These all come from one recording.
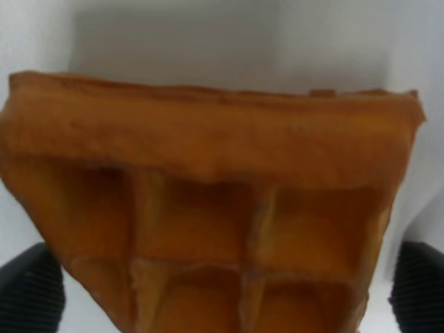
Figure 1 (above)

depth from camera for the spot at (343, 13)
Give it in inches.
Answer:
3.6
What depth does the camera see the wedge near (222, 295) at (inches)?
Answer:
3.8
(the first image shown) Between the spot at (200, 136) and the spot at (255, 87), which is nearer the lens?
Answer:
spot at (200, 136)
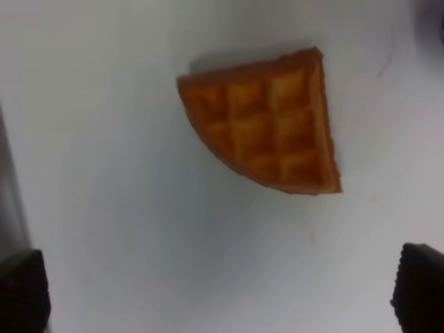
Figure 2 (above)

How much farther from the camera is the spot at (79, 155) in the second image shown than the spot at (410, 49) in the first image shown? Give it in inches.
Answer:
6.5
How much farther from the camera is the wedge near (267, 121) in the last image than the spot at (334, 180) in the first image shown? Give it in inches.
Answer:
6.0
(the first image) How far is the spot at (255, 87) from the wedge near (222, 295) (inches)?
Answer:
1.9
